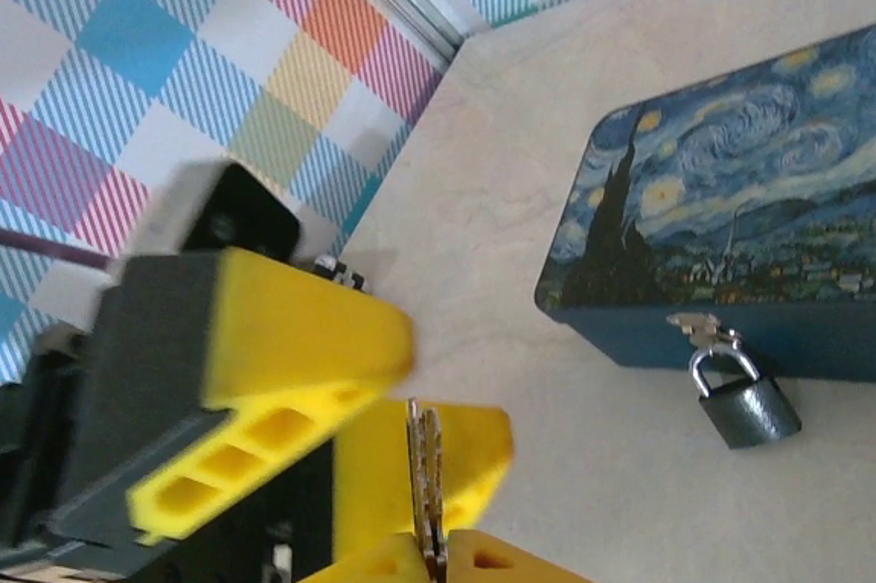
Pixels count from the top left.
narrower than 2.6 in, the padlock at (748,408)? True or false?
True.
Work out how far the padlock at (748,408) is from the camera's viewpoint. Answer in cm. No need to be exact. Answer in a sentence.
The distance between the lens and the padlock at (748,408) is 26 cm.
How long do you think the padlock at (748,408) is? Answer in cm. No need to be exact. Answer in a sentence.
The estimate for the length of the padlock at (748,408) is 5 cm.
